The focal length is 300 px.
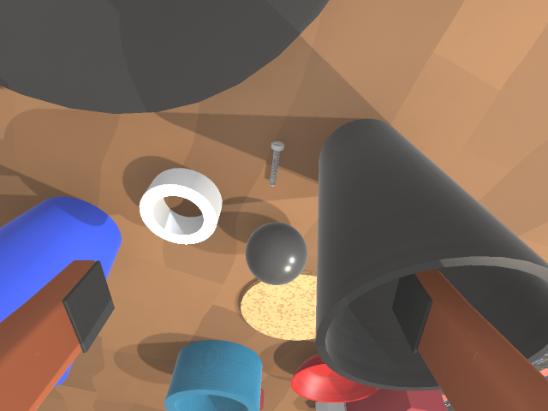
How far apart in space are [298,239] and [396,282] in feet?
0.222

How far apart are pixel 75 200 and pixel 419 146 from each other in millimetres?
227

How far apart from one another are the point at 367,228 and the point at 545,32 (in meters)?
0.140

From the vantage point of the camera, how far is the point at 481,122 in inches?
6.48

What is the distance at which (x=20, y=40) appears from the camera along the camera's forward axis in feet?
0.443

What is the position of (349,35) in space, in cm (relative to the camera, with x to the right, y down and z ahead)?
(3.6, -8.1, 14.2)

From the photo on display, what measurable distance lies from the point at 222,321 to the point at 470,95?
269 mm

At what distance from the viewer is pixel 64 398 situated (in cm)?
42.6

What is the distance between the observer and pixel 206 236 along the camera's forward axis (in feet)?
0.651

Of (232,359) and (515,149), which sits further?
(232,359)

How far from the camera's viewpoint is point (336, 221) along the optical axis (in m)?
0.106

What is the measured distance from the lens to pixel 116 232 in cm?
21.9

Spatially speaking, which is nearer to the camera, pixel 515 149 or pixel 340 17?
pixel 340 17

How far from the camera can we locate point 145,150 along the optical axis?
0.183m

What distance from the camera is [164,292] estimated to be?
0.268m

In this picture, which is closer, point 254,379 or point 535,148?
point 535,148

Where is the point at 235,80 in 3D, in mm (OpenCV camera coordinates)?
(-18, -57, 135)
